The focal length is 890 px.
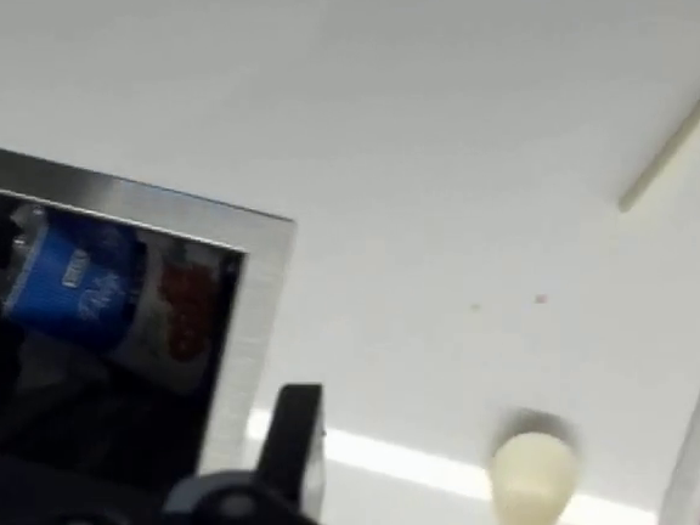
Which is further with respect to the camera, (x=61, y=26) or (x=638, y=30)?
(x=61, y=26)

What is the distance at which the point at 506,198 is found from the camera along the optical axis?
363 mm

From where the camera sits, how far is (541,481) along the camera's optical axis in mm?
366

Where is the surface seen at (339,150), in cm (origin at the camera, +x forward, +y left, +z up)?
(36.9, 0.4, 4.5)

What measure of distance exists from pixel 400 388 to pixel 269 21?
160mm

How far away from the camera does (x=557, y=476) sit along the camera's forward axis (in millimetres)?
365

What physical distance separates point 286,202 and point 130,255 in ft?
1.040

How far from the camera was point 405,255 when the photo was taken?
372 millimetres

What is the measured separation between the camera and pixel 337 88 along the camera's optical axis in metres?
0.366

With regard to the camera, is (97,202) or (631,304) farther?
(97,202)

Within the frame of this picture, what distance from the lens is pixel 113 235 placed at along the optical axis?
0.657 metres

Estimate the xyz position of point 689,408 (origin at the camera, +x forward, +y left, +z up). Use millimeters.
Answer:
(363, -142, -61)

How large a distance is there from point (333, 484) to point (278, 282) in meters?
0.093

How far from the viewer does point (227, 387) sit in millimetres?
390

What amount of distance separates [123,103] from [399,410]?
17.2cm

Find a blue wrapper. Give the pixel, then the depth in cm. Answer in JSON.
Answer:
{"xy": [74, 282], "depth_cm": 62.3}

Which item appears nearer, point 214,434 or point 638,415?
point 638,415

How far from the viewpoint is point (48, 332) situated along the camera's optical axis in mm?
633
